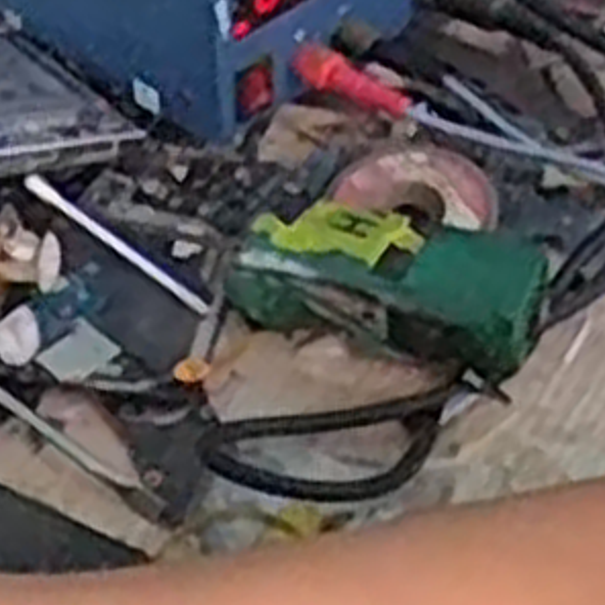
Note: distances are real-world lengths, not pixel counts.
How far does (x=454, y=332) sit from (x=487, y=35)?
15.2 cm

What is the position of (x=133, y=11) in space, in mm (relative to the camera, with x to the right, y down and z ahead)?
(-55, -95, 514)

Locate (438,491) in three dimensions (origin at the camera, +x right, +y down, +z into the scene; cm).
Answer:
(3.5, 4.9, 43.0)

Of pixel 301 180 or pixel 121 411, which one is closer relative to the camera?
pixel 121 411

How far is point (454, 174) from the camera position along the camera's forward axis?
49.9 centimetres

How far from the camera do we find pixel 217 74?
50.6 centimetres

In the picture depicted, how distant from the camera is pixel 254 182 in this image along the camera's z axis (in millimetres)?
511

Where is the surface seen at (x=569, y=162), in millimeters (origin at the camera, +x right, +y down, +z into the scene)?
(81, -43, 496)

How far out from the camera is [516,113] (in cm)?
52.9

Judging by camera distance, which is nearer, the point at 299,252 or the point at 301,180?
the point at 299,252

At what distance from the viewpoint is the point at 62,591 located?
0.307 meters

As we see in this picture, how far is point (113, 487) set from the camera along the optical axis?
430mm

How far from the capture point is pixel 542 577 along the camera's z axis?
0.323m

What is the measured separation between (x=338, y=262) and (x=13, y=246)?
94 mm

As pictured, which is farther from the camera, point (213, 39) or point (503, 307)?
point (213, 39)

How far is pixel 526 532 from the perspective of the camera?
0.332 metres

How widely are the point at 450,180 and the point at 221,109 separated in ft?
0.254

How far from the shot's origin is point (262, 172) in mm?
516

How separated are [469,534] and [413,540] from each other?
0.012 metres

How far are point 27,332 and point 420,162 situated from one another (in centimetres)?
13.7

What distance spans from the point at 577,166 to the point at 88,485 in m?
0.180
